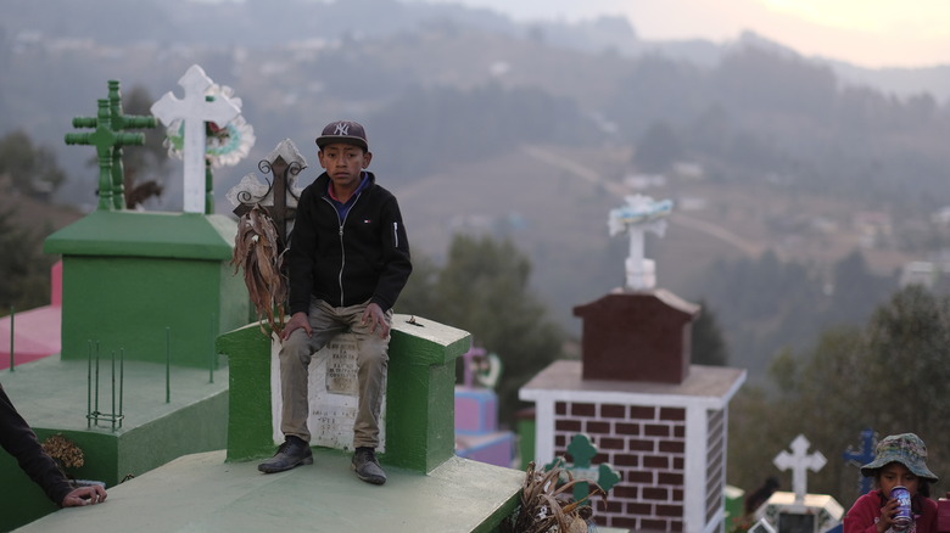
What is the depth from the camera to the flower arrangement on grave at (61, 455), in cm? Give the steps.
Edge pixels: (43, 439), (77, 477)
True span across the line of sight ≈ 29.8 cm
Apparent span = √((77 − 43)² + (477 − 439)²) = 51 px
Focal length ≈ 1380 px
Distance = focal length × true span ÷ apparent span = 1380 × 29.8 ÷ 51 = 806.4 cm
